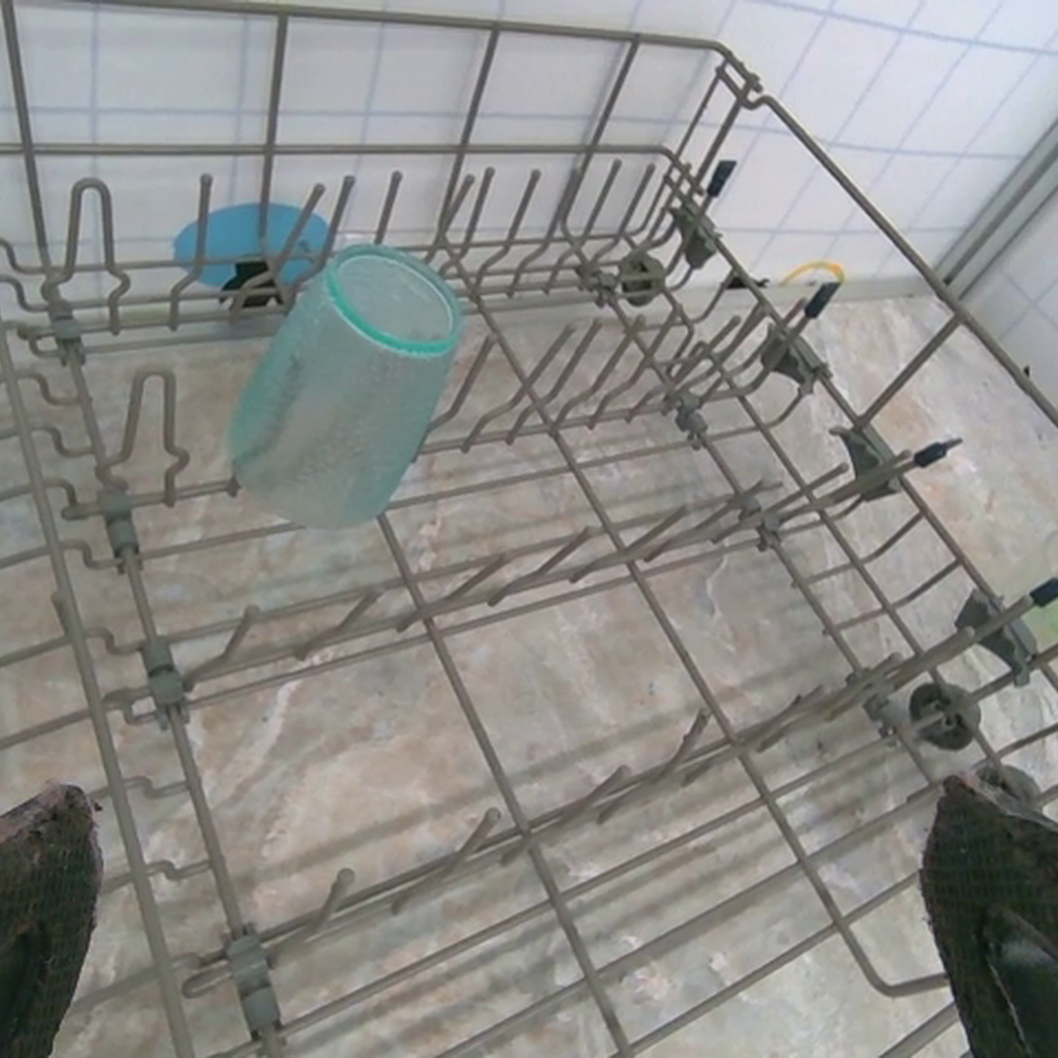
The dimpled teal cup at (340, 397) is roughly 6.7 cm across.
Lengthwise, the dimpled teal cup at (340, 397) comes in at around 11.3 cm.
